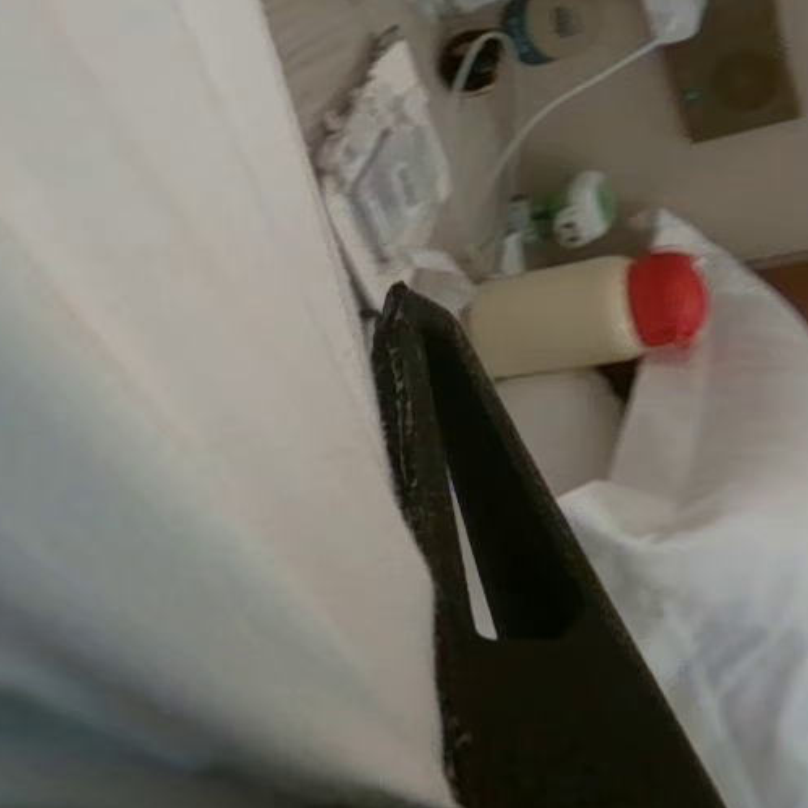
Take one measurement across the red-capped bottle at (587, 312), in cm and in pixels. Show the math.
True size ≈ 8.4 cm
Edge pixels: (577, 262), (599, 367)
Size in pixels = √((599 − 577)² + (367 − 262)²) = 107 px
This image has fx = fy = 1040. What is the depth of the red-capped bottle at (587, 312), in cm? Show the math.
Depth = focal length × true size ÷ size in pixels = 1040 × 8.4 ÷ 107 = 81.6 cm
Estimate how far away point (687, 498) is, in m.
0.632
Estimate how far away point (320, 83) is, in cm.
73.9
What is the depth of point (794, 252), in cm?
93.0
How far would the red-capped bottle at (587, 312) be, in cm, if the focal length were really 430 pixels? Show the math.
Depth = focal length × true size ÷ size in pixels = 430 × 8.4 ÷ 107 = 33.8 cm
